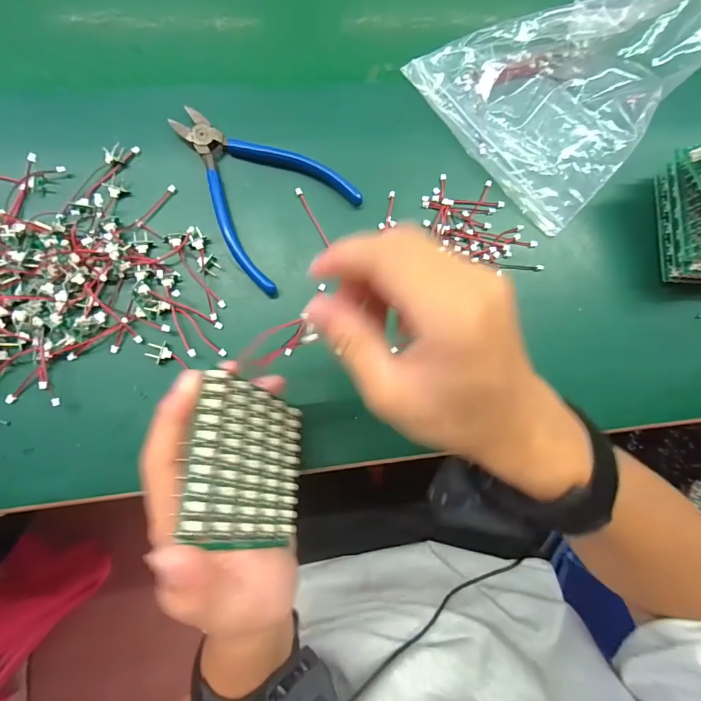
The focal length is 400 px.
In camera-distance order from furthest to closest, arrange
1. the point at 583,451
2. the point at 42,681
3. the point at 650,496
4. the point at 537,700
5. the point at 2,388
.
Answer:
the point at 42,681, the point at 537,700, the point at 2,388, the point at 650,496, the point at 583,451

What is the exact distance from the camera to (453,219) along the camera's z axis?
0.310 m

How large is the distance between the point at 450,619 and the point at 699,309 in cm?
34.5

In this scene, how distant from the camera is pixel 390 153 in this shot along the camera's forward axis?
1.144ft

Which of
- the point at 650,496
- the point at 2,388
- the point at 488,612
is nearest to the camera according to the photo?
the point at 650,496

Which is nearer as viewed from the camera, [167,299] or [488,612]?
[167,299]

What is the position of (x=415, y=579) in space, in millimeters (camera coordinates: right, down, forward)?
(64, 221, 393)

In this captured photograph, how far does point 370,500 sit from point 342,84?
1.489 ft

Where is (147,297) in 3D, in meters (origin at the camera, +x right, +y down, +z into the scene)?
(-0.141, -0.038, 0.284)

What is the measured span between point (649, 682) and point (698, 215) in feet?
1.028

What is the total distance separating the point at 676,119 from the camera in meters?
0.366

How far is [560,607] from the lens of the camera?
363mm

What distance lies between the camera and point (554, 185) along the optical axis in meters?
0.320

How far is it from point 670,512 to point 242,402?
0.259 meters

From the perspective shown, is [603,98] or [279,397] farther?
[603,98]

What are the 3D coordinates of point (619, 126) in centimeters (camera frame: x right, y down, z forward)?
(22.3, -18.5, 32.0)

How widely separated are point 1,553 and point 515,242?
70.8cm

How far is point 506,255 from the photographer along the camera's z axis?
1.017ft

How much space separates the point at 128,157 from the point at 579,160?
0.355 m

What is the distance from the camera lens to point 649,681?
23.9 cm

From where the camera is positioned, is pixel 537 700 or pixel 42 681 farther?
pixel 42 681

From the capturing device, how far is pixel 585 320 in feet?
1.042

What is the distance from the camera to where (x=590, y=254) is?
0.320m
